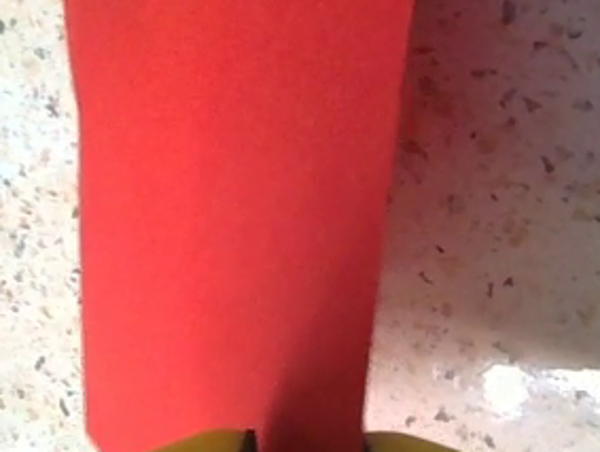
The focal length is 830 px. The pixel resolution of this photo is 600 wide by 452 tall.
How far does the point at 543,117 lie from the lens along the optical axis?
4.30 inches

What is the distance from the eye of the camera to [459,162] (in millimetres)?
118

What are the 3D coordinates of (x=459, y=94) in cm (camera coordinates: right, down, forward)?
(2.2, -1.8, 11.6)

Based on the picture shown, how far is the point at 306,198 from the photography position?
125 millimetres

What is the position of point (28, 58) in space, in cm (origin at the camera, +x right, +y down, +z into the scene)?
(-5.8, -3.6, 17.4)

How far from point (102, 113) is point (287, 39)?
5.1 cm

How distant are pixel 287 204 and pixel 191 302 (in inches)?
1.30

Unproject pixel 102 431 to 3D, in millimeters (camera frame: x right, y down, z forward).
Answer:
(-42, 44, 181)

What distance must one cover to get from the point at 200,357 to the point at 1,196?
2.80 inches

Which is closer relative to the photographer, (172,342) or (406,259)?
(406,259)

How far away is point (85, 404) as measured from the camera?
18.4 centimetres

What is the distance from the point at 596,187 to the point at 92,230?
10.3 centimetres

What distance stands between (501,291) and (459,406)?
0.020 metres

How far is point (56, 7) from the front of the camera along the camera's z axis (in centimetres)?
16.5

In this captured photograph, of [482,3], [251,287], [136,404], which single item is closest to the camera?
[482,3]

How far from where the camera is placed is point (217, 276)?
0.144 meters

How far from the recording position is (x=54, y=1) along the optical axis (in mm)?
165

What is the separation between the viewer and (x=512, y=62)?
0.110m

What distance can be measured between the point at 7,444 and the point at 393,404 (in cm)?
12.0

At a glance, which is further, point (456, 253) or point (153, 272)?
point (153, 272)

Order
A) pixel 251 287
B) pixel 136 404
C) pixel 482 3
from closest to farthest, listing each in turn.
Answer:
pixel 482 3
pixel 251 287
pixel 136 404

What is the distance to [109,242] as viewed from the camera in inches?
6.55

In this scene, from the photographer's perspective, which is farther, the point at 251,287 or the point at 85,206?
the point at 85,206
